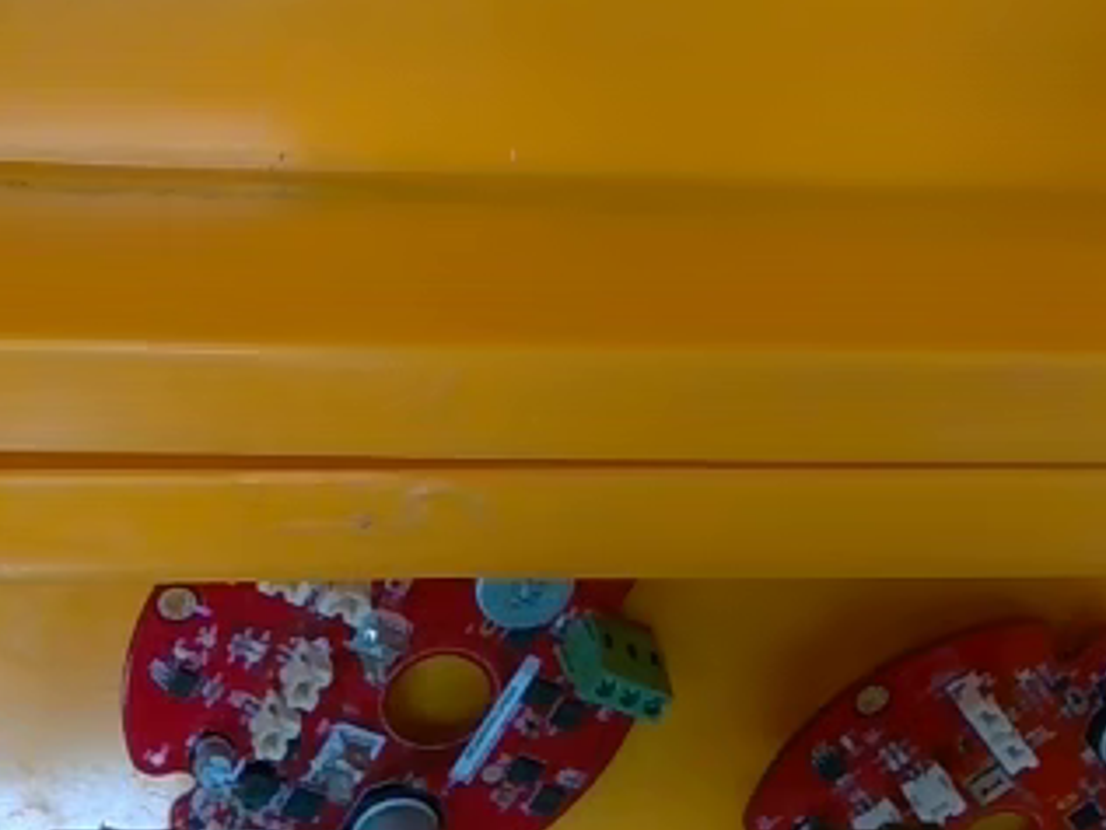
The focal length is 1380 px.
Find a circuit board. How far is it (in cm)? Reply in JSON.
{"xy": [278, 719], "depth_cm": 22.9}
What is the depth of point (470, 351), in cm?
16.4
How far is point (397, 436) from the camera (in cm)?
16.6
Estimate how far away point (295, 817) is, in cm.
24.2
